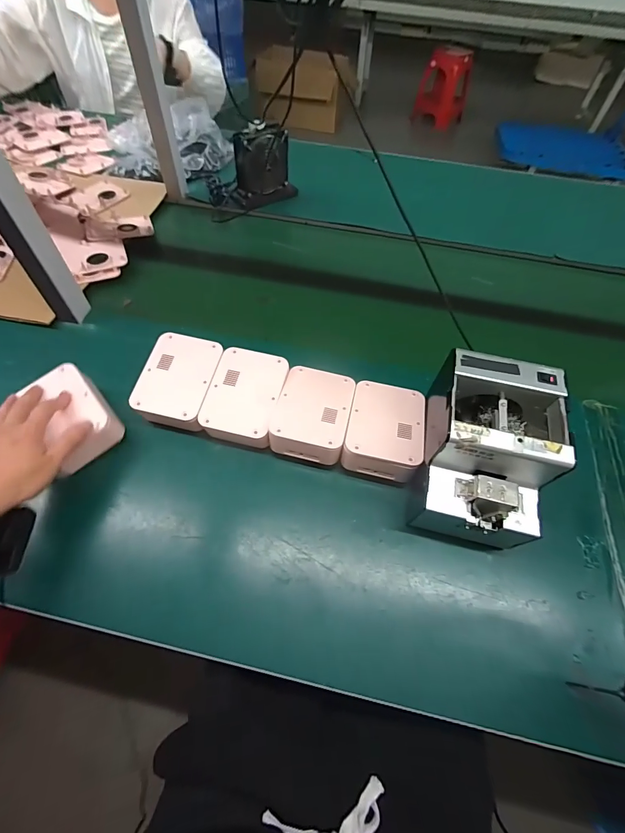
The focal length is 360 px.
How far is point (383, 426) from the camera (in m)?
0.464
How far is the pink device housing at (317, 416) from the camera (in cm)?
49.6
